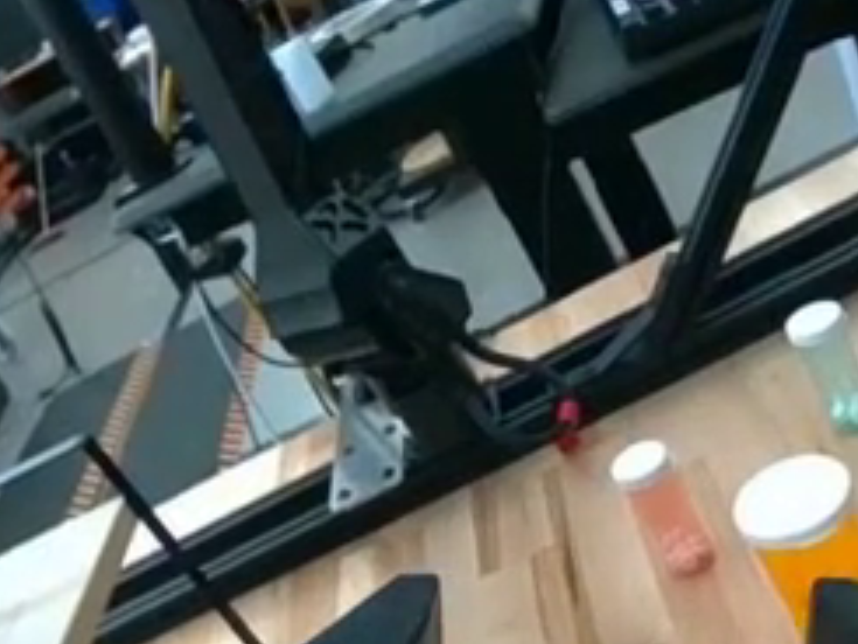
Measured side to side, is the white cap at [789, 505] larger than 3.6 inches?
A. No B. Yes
A.
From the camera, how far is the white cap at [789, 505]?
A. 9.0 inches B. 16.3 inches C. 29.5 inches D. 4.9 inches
B.
